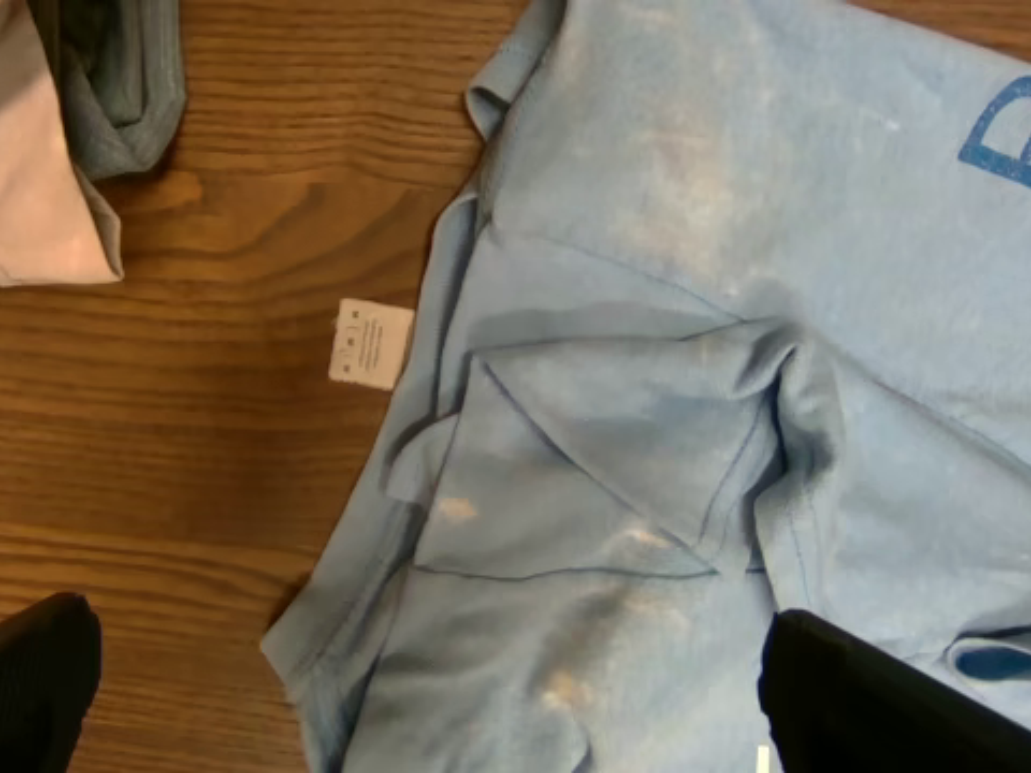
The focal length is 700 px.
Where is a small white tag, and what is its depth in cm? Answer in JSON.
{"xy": [374, 325], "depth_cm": 22.4}
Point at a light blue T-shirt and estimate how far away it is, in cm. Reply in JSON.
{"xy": [757, 404], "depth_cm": 20.2}
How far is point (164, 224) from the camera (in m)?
0.225
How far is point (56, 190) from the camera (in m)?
0.166
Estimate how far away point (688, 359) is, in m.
0.202
